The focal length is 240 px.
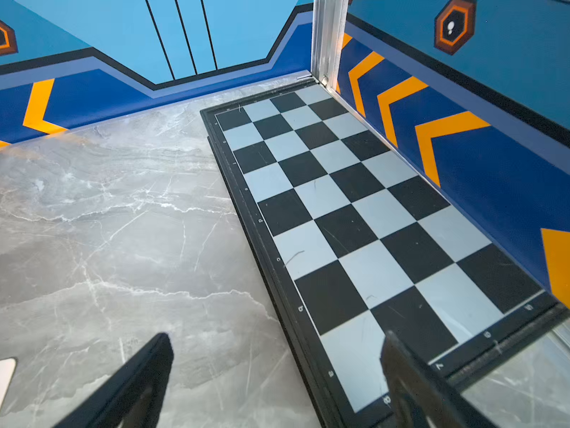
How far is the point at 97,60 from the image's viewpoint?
0.331m

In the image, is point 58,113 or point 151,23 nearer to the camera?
point 151,23

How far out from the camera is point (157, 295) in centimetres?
20.0

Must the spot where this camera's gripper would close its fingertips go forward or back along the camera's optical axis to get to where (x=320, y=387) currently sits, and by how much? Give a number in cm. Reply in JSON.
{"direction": "forward", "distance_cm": 3.6}

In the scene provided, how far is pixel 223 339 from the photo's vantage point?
7.13 inches

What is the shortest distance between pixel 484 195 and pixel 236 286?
26.4 cm

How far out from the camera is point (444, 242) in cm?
18.3

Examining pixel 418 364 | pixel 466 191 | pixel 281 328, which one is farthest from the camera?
pixel 466 191

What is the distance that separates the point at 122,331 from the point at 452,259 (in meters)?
0.252

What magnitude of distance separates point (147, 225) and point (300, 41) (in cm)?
38.8

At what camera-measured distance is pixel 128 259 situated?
220 mm

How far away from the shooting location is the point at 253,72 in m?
0.427

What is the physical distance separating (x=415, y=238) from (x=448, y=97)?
170 millimetres

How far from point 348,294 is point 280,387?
75 millimetres

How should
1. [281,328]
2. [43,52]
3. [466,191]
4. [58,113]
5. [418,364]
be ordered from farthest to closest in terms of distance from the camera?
[58,113]
[43,52]
[466,191]
[281,328]
[418,364]

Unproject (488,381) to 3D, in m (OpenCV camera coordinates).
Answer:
(0.135, 0.103, 0.167)

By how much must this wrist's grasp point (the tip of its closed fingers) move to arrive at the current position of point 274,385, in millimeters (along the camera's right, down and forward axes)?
(-4, 59, 69)

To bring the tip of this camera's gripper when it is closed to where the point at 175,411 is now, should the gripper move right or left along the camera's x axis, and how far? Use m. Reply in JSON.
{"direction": "left", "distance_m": 0.068}

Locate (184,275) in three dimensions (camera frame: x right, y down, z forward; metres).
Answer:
(-0.090, 0.051, 0.210)

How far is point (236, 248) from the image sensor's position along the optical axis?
0.225 meters

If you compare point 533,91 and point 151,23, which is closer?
point 533,91

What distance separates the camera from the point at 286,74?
1.434ft

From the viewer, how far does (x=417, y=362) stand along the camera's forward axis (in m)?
0.078

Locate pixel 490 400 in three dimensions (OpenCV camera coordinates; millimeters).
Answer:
(131, 111, 161)

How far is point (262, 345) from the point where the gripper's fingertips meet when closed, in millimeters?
93

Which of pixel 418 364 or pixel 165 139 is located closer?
pixel 418 364

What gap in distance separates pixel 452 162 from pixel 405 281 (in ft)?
0.607
